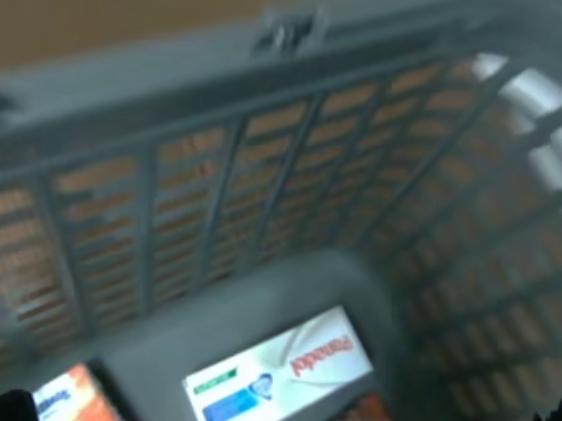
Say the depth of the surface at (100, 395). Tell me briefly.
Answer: Roughly 322 mm.
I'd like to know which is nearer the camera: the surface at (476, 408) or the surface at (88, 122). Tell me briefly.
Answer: the surface at (88, 122)
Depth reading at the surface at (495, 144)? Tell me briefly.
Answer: It's 289 mm away.
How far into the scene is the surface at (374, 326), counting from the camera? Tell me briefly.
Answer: Roughly 413 mm.
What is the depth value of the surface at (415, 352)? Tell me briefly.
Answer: The depth is 407 mm.
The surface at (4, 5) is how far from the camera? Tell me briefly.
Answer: About 287 mm.
